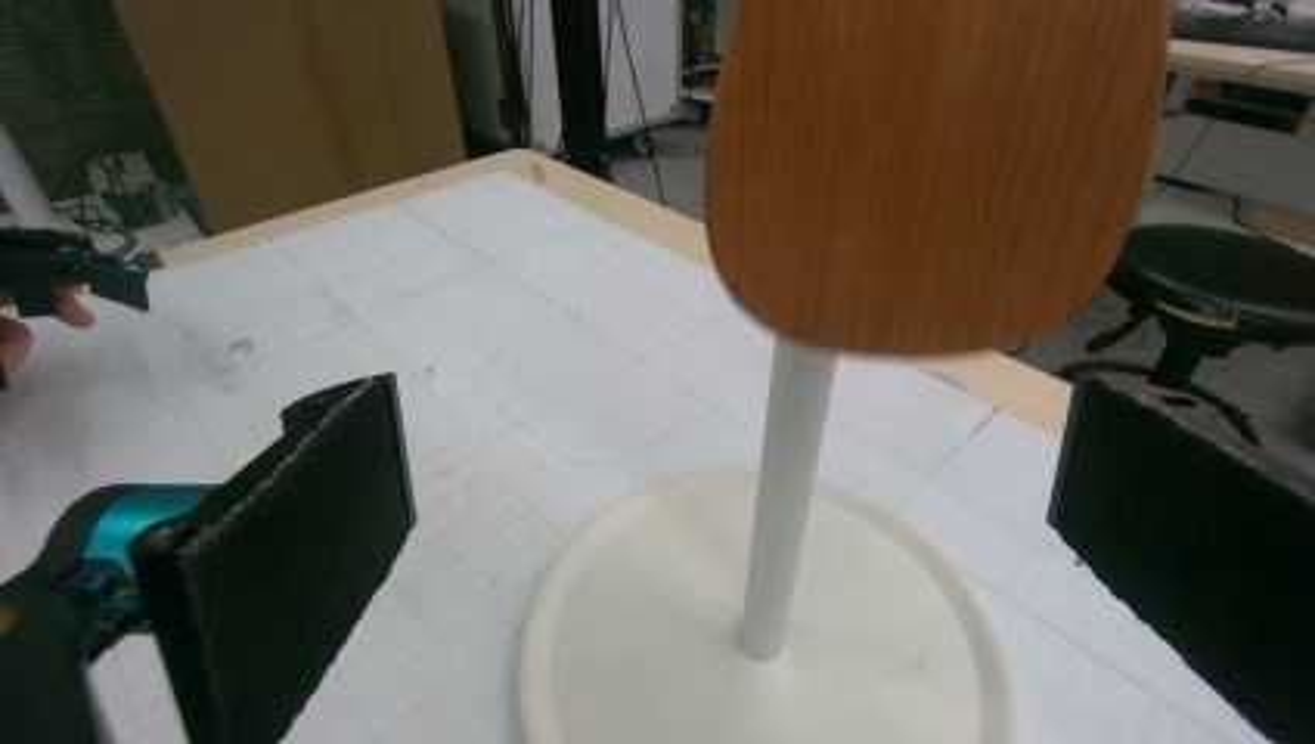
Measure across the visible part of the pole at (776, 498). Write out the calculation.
True span ≈ 1.6 cm
Edges: (759, 496), (808, 502)
Span in pixels = √((808 - 759)² + (502 - 496)²) = 49 px
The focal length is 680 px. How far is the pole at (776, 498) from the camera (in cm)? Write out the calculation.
Depth = focal length × true span / span in pixels = 680 × 1.6 / 49 = 22.2 cm
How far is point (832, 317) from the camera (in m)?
0.162
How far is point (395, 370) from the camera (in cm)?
47.6
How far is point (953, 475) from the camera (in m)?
0.378
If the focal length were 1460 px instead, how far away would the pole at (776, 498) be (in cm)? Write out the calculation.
Depth = focal length × true span / span in pixels = 1460 × 1.6 / 49 = 47.7 cm
